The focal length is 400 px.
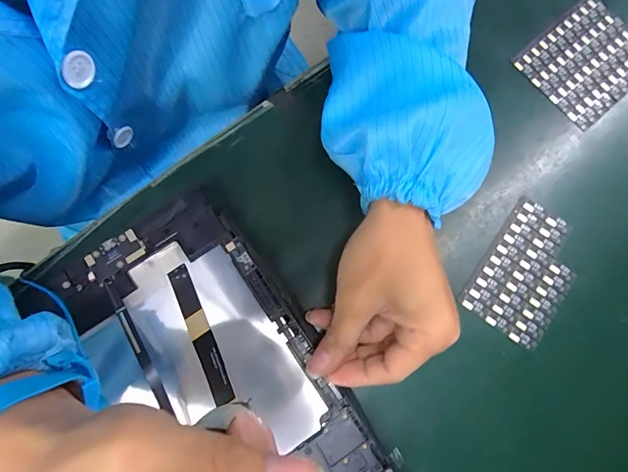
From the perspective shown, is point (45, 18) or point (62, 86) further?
point (62, 86)

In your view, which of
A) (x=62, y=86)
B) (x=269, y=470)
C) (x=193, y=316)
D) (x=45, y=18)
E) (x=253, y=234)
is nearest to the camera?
(x=269, y=470)

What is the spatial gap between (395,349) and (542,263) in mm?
150

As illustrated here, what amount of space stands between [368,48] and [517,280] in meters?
0.196

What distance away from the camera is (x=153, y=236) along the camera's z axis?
0.907ft

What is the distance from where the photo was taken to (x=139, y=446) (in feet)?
0.375

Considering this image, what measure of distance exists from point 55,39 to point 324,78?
19.2cm

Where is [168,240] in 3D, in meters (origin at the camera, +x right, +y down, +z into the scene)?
(-0.100, 0.003, 0.275)

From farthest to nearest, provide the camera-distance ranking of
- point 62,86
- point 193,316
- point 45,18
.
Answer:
1. point 193,316
2. point 62,86
3. point 45,18

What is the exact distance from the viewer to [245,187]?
1.028 feet

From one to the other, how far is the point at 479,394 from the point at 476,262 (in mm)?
101

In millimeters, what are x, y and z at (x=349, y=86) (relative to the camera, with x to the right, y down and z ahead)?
(22, -94, 250)

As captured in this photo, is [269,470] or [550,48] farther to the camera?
[550,48]

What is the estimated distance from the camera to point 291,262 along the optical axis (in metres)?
0.309

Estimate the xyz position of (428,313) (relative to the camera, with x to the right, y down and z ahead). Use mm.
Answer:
(60, 41, 207)

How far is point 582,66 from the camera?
32.6 cm

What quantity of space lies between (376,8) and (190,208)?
7.15 inches

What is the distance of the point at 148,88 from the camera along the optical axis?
0.300 meters

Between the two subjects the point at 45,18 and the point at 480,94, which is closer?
the point at 45,18

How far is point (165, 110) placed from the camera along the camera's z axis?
32.6 cm

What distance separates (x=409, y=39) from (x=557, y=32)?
0.595 ft

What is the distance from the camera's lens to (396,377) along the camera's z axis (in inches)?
8.74

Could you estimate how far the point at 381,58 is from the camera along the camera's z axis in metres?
0.245
